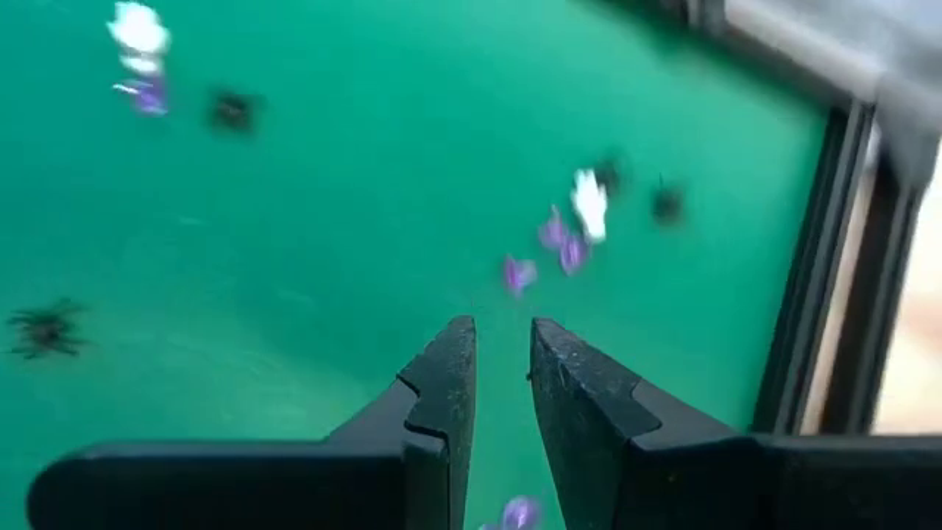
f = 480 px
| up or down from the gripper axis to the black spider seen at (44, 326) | down |
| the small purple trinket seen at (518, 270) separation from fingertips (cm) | 18.0 |
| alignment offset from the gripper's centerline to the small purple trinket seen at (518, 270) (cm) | right 1.9; down 4.9 |
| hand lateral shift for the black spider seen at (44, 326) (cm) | left 22.1 |
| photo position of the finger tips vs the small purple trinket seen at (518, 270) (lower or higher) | lower |
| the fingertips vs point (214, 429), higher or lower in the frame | higher |
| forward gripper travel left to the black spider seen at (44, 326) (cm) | 11.3 |
